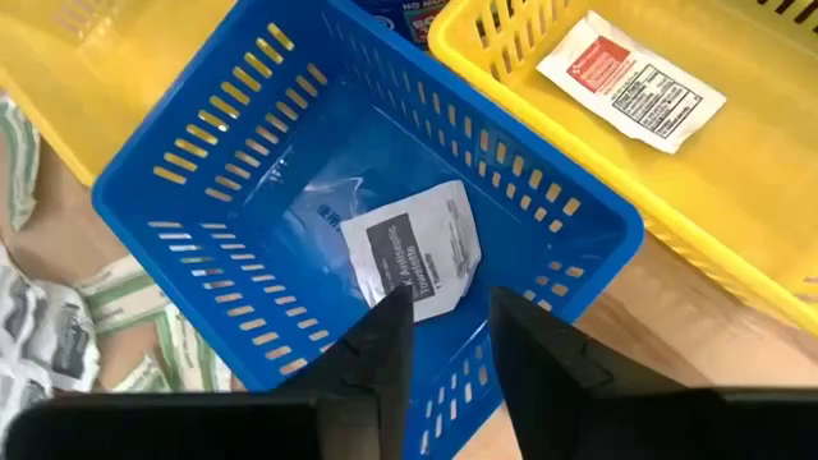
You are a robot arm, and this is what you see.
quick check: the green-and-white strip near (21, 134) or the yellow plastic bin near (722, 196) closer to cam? the yellow plastic bin
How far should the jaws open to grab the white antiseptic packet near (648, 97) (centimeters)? about 3.3cm
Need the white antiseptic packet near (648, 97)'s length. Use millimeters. about 63mm
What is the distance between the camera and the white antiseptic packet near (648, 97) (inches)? about 6.3in
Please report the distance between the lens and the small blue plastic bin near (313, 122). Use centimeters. about 19.3cm
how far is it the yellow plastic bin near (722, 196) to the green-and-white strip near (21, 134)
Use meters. about 0.359m
